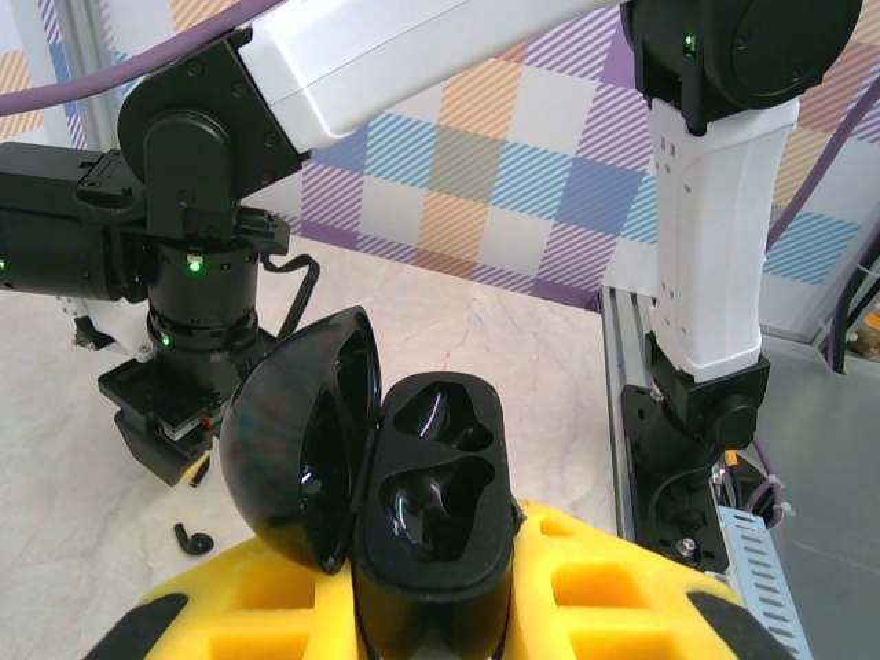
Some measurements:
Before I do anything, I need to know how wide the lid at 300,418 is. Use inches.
0.8 in
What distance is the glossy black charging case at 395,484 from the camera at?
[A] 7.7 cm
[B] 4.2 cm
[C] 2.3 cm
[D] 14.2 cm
[A]
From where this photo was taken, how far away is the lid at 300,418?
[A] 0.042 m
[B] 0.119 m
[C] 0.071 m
[C]
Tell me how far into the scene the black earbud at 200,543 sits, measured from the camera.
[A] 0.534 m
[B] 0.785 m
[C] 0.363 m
[C]
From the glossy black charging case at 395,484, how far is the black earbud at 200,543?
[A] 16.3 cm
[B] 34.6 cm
[B]
